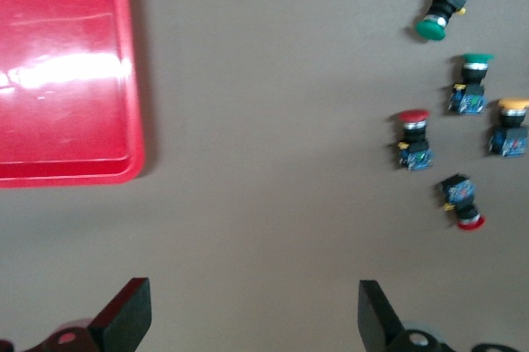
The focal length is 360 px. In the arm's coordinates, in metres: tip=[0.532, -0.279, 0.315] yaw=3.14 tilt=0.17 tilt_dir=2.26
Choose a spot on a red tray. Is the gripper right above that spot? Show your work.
Red tray: at (61, 110)
Where the gripper would land: (243, 162)
Error right in the picture: about -0.220 m
Error up in the picture: about 0.075 m
Picture right, in the arm's axes = (cos(yaw), sin(yaw)) = (cos(3.14), sin(3.14)) = (-1.000, 0.002)
Picture up, in the arm's axes = (-sin(yaw), cos(yaw)) = (-0.002, -1.000)
Move = error right * picture right + error up * picture up = -0.220 * (-1.000, 0.002) + 0.075 * (-0.002, -1.000) = (0.220, -0.075) m
Goal = tip + move = (0.532, -0.279) + (0.220, -0.075) = (0.752, -0.354) m
Distance to move = sqrt(0.220^2 + (-0.075)^2) = 0.232 m
Lined up (within 0.02 m)? 0.232 >= 0.02, so no
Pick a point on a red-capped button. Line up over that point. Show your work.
Red-capped button: at (418, 115)
Where the gripper would land: (243, 162)
Error right in the picture: about 0.230 m
Error up in the picture: about 0.058 m
Picture right, in the arm's axes = (cos(yaw), sin(yaw)) = (cos(3.14), sin(3.14)) = (-1.000, 0.002)
Picture up, in the arm's axes = (-sin(yaw), cos(yaw)) = (-0.002, -1.000)
Move = error right * picture right + error up * picture up = 0.230 * (-1.000, 0.002) + 0.058 * (-0.002, -1.000) = (-0.230, -0.058) m
Goal = tip + move = (0.532, -0.279) + (-0.230, -0.058) = (0.302, -0.337) m
Distance to move = sqrt((-0.230)^2 + (-0.058)^2) = 0.237 m
Lined up to begin with (within 0.02 m)? 0.237 >= 0.02, so no
